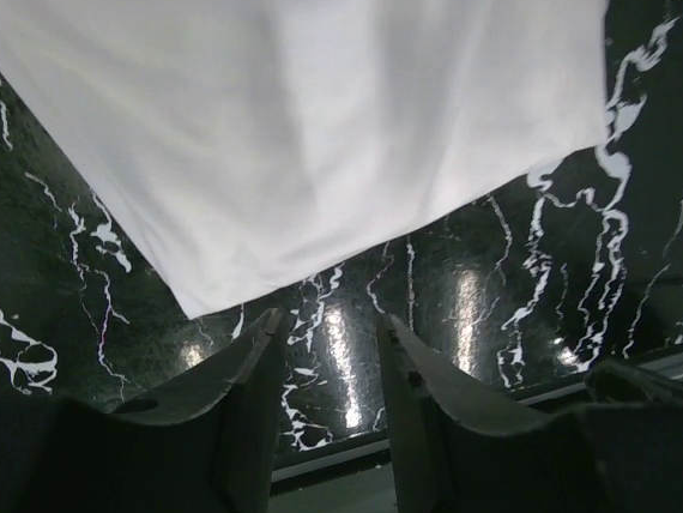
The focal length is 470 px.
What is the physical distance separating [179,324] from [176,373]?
0.117 ft

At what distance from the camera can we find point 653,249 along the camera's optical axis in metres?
0.303

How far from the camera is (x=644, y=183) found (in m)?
0.271

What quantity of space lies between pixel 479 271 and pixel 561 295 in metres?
0.071

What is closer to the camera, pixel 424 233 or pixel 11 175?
pixel 11 175

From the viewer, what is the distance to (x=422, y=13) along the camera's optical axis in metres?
0.177

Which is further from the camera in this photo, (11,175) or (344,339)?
(344,339)

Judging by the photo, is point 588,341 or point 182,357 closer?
point 182,357

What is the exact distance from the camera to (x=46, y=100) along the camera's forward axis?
0.559ft

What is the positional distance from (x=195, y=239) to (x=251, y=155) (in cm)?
4.6

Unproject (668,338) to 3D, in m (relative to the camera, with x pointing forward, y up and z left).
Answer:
(0.360, -0.064, -0.254)

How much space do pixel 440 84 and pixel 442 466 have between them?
0.538 ft

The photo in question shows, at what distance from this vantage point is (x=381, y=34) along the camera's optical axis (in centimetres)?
17.6

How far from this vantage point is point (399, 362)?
107 mm

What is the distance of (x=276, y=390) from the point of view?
0.129 metres

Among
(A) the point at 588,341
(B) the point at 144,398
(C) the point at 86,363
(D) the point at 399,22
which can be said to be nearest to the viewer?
(B) the point at 144,398

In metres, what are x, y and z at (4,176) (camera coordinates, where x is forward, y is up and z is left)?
(0.187, 0.032, 0.137)

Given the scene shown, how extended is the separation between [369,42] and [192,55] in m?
0.066

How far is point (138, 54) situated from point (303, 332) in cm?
16.2

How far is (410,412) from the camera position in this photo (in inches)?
3.61

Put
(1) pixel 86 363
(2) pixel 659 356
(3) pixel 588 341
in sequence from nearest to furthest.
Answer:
(1) pixel 86 363 → (3) pixel 588 341 → (2) pixel 659 356

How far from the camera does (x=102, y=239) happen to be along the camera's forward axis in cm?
21.1

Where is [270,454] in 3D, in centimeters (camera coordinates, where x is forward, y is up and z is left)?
(12.0, -5.2, 1.9)
